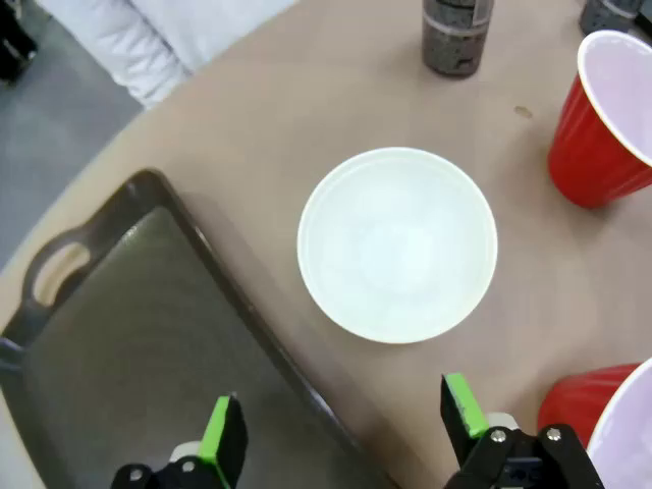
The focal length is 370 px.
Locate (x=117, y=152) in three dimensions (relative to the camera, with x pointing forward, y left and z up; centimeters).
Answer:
(28.4, 17.6, 8.8)

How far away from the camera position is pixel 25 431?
0.225 meters

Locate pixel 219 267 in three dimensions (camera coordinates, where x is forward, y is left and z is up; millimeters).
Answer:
(227, 62, -9)

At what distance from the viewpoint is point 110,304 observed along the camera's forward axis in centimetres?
24.7

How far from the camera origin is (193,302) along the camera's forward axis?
0.781 ft

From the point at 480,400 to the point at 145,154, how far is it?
0.318m

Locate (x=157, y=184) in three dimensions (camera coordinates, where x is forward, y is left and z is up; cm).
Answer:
(25.1, 11.8, 4.9)

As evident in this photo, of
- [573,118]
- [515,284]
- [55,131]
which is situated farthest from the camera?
[55,131]

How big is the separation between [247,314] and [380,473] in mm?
129

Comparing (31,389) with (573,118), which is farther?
(31,389)

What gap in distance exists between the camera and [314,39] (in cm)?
29.5

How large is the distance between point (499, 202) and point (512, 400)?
14.4 centimetres

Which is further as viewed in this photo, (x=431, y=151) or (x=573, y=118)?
(x=431, y=151)

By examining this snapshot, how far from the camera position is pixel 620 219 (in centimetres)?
24.0

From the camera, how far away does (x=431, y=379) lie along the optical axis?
0.745ft

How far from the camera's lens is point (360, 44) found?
0.291m

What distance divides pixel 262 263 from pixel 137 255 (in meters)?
0.096

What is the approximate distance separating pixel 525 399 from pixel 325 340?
0.149 meters

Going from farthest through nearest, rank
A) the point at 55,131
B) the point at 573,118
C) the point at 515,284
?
the point at 55,131, the point at 515,284, the point at 573,118

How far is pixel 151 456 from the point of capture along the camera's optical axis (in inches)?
8.78

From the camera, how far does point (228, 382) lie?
0.740 feet

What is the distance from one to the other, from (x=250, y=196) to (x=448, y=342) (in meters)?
0.174
